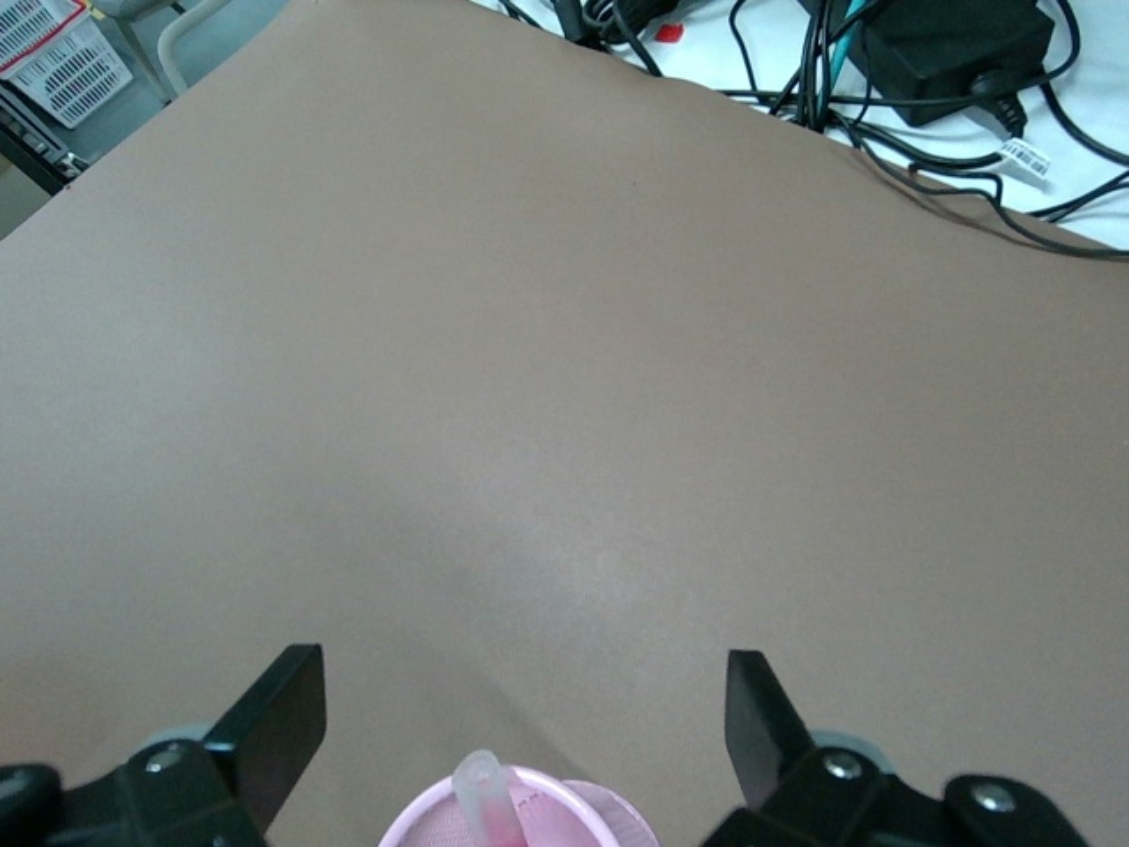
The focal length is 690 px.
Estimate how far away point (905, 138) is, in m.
0.428
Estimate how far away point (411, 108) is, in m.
0.547
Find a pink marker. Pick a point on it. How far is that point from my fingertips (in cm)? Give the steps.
Where the fingertips would meet: pixel (526, 689), depth ≈ 16.4 cm
Pink marker: pixel (485, 798), depth ≈ 20.7 cm
Ahead = object depth − fingertip depth = 20.7 − 16.4 = 4.3 cm
Right of the fingertips ≈ -1.5 cm
Down from the fingertips ≈ 4.9 cm
Total distance = √(ahead² + right² + down²) = √(4.3² + (-1.5)² + 4.9²) = 6.7 cm
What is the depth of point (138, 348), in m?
0.497
